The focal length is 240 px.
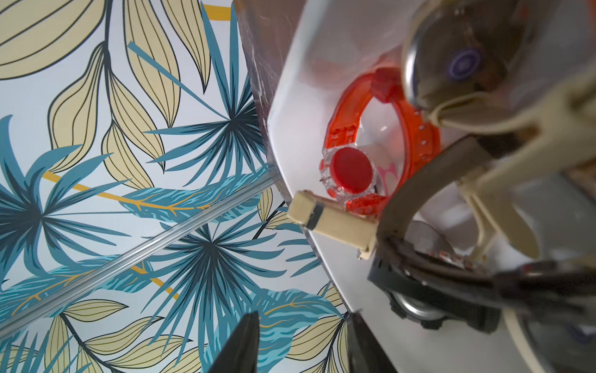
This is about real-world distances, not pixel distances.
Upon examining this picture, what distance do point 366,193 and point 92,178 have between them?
21.06 inches

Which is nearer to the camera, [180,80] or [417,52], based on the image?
[417,52]

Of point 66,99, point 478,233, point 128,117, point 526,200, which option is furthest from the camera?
point 128,117

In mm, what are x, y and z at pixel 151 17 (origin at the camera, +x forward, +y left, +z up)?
(311, 190, 204)

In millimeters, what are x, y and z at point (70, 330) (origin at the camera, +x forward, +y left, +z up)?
(666, 640, -378)

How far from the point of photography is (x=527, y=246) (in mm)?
90

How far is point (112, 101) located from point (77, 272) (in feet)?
1.88

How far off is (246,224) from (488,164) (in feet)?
2.45

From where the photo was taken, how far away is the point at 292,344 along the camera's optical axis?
0.66 meters

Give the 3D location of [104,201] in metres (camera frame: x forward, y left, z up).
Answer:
(0.518, 0.422, -0.030)

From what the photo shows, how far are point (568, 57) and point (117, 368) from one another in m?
0.93

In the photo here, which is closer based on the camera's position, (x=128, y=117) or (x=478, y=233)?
(x=478, y=233)

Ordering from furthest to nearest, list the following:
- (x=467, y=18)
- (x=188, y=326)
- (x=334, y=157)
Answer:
(x=188, y=326) > (x=334, y=157) > (x=467, y=18)

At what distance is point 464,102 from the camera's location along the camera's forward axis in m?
0.08

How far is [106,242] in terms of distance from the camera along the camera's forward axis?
63.5 centimetres

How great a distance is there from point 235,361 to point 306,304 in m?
0.69

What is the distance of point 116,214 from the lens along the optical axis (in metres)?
0.57

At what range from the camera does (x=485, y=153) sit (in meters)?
0.08

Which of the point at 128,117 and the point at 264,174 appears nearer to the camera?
the point at 128,117

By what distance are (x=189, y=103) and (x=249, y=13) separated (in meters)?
0.22

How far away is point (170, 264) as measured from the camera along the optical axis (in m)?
0.73

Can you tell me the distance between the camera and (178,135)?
19.08 inches

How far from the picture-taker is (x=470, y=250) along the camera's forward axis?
12.9 cm
